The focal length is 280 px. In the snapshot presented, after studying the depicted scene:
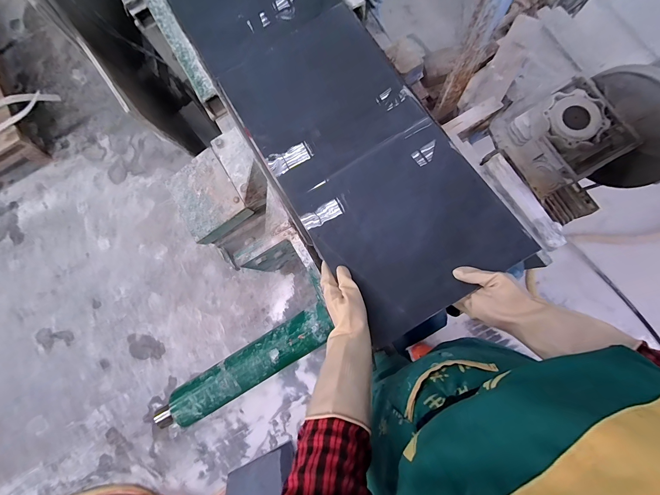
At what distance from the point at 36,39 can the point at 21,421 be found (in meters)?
1.88

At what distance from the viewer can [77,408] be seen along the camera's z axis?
4.163 ft

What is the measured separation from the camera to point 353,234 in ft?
1.67

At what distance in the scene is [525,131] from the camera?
0.47 m

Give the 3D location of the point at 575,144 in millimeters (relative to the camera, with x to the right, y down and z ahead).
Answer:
(370, -155, 428)

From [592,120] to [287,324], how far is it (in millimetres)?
641

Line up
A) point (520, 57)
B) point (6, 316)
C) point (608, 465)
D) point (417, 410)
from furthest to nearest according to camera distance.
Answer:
point (6, 316) → point (520, 57) → point (417, 410) → point (608, 465)

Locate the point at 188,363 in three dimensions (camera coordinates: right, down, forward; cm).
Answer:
(-62.5, 51.5, 125.8)

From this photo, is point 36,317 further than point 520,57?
Yes

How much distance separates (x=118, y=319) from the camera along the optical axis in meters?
1.31

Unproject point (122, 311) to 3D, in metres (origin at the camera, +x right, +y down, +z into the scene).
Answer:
(-0.960, 0.296, 1.318)

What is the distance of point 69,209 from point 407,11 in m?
1.88

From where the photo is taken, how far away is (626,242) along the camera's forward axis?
1231mm

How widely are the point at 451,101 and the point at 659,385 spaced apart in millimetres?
538

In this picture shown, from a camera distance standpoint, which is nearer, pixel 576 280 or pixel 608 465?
pixel 608 465

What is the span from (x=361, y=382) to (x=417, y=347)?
897mm

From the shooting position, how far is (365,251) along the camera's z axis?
0.49m

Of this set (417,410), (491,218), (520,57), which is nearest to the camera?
(417,410)

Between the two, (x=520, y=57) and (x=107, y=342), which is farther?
(x=107, y=342)

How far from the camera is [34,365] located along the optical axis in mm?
1286

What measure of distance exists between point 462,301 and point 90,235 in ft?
5.41

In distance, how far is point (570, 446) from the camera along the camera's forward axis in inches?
7.24

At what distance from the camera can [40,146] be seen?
4.621 ft
